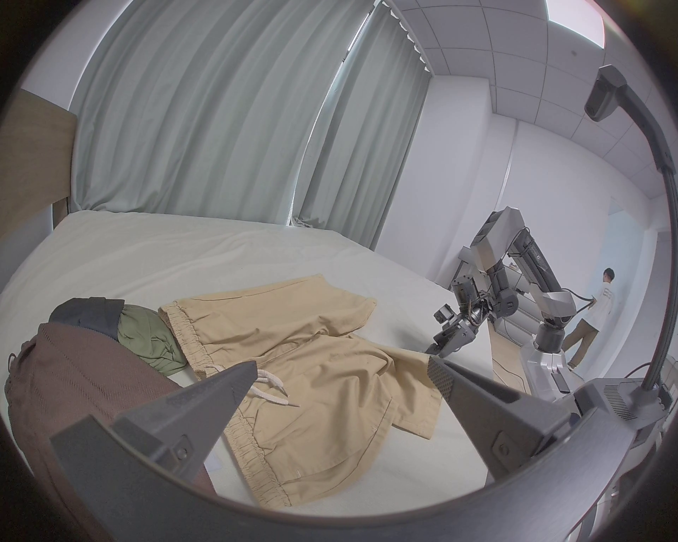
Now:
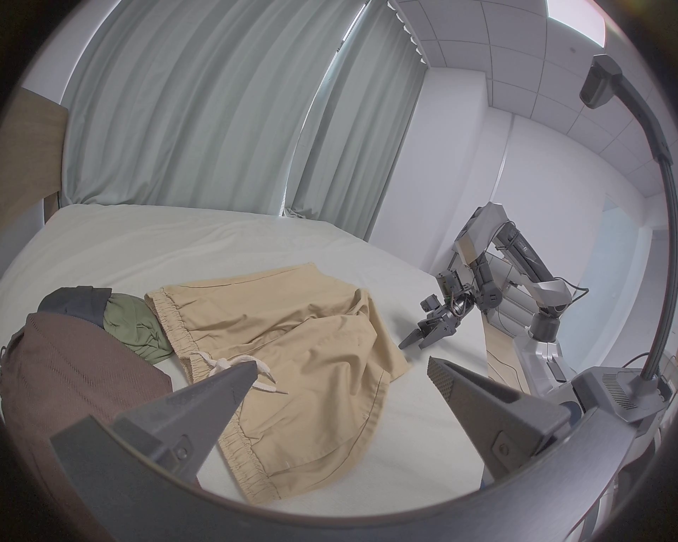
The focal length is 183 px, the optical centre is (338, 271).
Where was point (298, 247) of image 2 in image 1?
[307, 258]
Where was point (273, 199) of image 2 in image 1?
[281, 208]
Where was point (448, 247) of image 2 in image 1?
[454, 256]
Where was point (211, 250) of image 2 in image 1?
[221, 261]
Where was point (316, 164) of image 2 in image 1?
[323, 174]
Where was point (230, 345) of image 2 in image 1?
[243, 359]
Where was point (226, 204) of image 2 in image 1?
[234, 213]
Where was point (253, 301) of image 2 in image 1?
[264, 314]
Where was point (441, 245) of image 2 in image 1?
[447, 254]
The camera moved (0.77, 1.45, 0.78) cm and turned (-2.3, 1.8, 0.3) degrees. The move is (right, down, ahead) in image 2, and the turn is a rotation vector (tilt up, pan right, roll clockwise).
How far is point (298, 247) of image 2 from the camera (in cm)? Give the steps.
In image 1: (307, 258)
Lens distortion: small
With the camera's turn undone = (307, 258) rotated by (2.3, -1.8, -0.3) degrees = (301, 251)
Disparity in y = 251 - 247 = 4 px, too small to triangulate
Depth ~ 77.7 cm
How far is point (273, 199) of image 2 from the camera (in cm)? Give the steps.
In image 1: (281, 208)
Lens distortion: small
With the camera's turn undone = (281, 208) rotated by (2.3, -1.8, -0.3) degrees = (273, 199)
Disparity in x = 273 - 273 = 0 px, too small to triangulate
Depth ~ 126.8 cm
